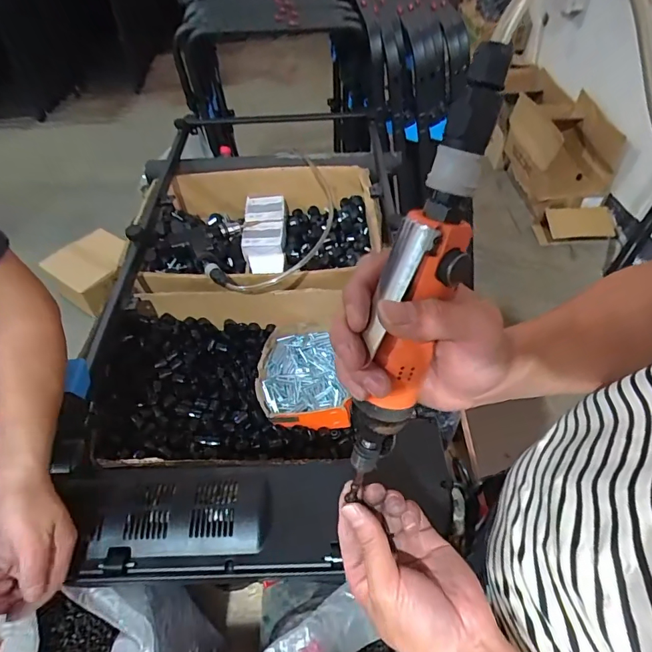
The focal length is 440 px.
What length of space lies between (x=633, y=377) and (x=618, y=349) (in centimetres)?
2.8

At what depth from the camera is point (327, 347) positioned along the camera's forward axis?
2.716 feet

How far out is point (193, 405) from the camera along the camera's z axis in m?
0.745

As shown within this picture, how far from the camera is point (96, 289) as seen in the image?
6.322ft

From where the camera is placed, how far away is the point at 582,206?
94.88 inches

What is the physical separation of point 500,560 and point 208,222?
0.980 metres

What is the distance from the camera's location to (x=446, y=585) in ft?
1.041

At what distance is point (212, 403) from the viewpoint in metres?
0.755

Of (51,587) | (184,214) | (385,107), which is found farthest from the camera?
(385,107)

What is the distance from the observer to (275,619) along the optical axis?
0.679 meters

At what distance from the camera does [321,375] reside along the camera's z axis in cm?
79.6

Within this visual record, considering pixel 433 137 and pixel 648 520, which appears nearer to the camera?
pixel 648 520

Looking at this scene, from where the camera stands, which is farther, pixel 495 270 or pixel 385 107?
pixel 495 270

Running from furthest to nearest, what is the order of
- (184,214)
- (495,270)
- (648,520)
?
1. (495,270)
2. (184,214)
3. (648,520)

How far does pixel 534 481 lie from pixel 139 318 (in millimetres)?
701

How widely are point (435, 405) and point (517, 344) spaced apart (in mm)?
66

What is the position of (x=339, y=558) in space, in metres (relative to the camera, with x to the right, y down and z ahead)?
(0.013, 0.238, 0.452)

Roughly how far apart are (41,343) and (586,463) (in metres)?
0.575

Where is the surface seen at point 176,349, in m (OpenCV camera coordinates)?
(-0.266, 0.042, 0.790)

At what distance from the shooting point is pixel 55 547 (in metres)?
0.427

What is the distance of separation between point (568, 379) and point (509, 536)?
14.0cm

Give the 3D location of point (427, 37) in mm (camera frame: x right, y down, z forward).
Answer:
(283, -809, 1239)
